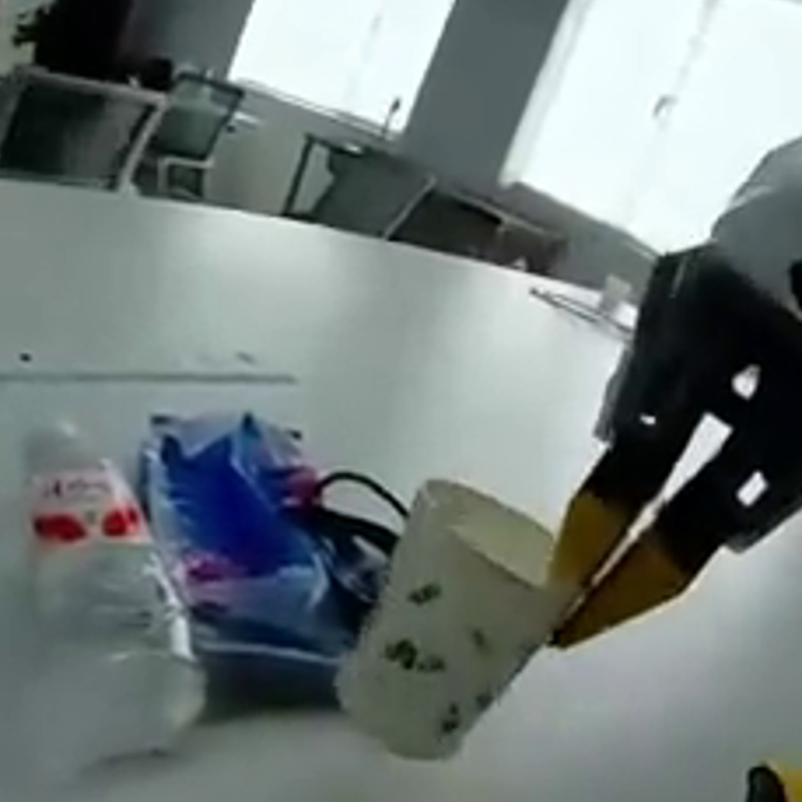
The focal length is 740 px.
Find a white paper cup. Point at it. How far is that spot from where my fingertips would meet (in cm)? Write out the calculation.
Where the fingertips would meet: at (332, 742), depth ≈ 12.4 cm
White paper cup: at (464, 611), depth ≈ 22.3 cm
Ahead = object depth - fingertip depth = 22.3 - 12.4 = 9.9 cm
Right of the fingertips ≈ 3.9 cm
Down from the fingertips ≈ -0.3 cm
Total distance = sqrt(ahead^2 + right^2 + down^2) = sqrt(9.9^2 + 3.9^2 + (-0.3)^2) = 10.6 cm
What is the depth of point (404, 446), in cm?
59.6
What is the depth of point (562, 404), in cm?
87.1
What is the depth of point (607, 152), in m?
2.606
